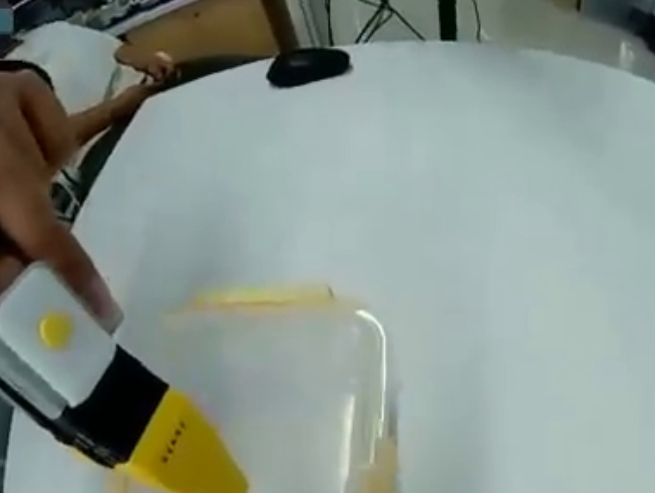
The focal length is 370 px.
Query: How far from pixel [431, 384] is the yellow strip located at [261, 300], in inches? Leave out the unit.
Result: 4.8
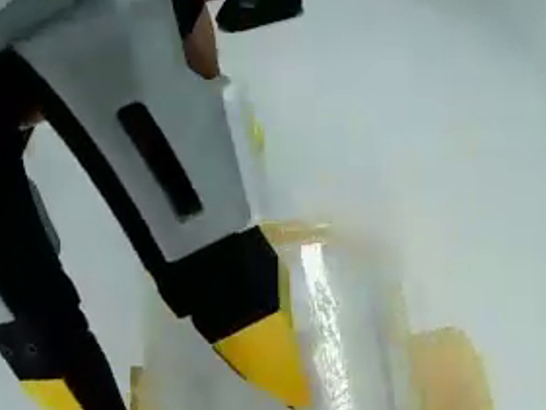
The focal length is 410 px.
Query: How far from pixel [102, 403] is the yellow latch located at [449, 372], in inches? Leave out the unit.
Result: 6.9
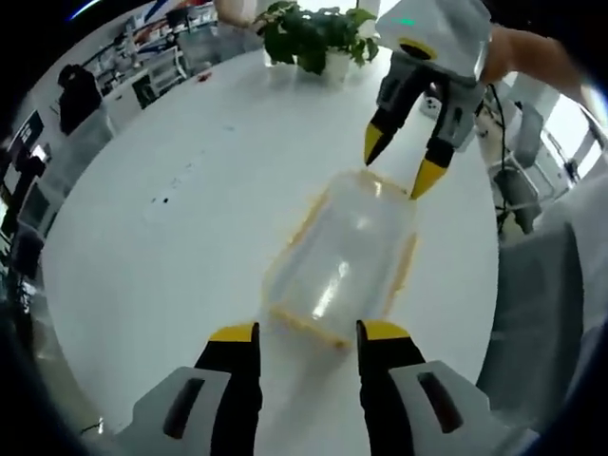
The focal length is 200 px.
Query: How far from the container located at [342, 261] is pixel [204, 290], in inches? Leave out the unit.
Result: 7.0
